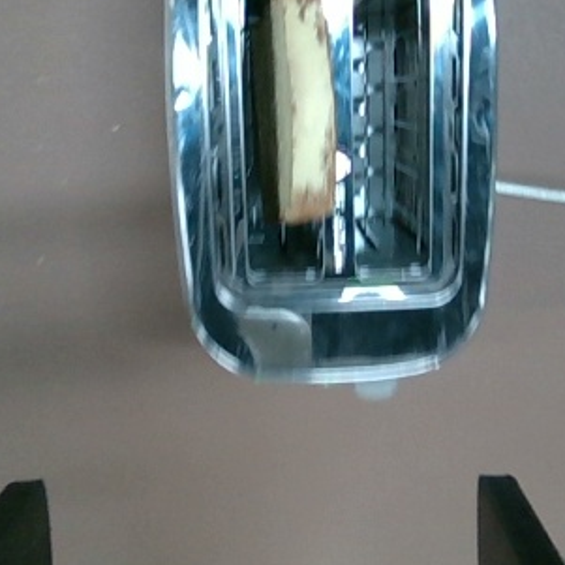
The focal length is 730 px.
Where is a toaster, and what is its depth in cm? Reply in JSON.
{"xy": [333, 109], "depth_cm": 29.7}
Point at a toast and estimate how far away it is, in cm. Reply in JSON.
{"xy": [301, 126], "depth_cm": 29.5}
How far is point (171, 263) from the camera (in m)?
0.525
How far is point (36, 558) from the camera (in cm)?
14.4
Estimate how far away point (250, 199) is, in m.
0.356
